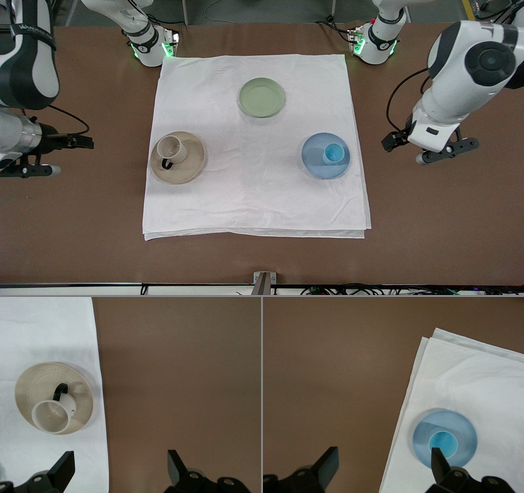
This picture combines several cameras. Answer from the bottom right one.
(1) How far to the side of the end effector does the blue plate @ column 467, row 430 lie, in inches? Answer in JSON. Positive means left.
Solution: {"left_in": -9.2}
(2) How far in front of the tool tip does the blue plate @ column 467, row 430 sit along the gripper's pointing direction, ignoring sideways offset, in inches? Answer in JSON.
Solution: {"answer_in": 12.6}
